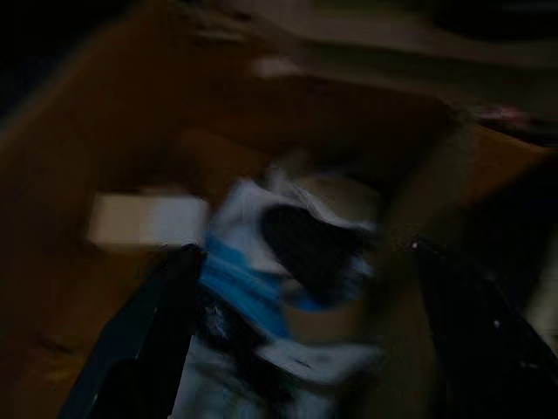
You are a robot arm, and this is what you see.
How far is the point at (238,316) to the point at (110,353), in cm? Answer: 22.9cm.
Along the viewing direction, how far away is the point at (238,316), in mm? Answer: 288mm.
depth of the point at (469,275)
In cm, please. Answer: 8.6cm.
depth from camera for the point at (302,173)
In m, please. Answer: 0.392m.
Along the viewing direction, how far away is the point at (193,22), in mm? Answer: 315mm.
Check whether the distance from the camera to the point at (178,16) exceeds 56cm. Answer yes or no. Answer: No.
